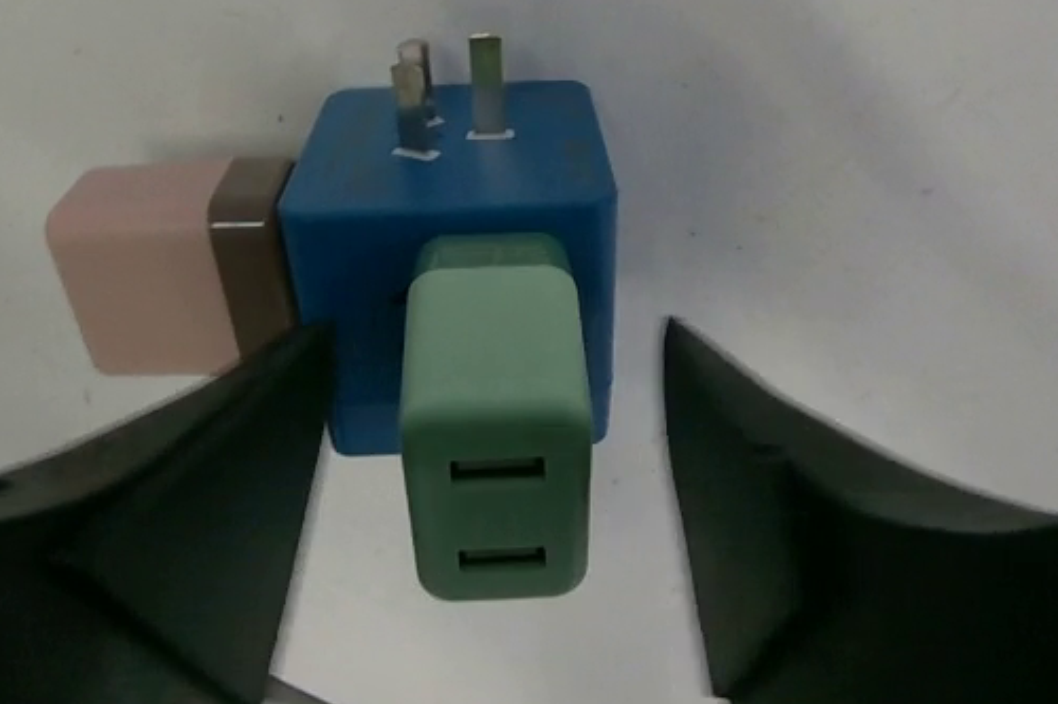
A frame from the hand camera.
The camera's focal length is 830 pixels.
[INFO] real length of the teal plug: 57 mm.
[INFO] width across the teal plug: 25 mm.
